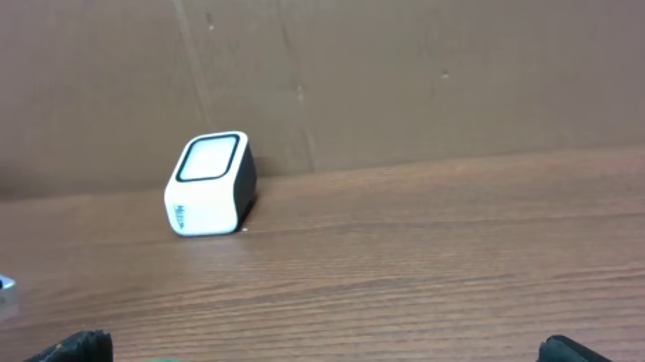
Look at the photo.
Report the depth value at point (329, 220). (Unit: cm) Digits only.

52.1

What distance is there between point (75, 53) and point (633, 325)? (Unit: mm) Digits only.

742

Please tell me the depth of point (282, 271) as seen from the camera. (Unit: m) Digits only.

0.447

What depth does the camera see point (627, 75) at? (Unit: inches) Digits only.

20.7

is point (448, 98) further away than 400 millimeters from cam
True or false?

True.

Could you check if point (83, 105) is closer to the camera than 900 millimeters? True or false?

True.

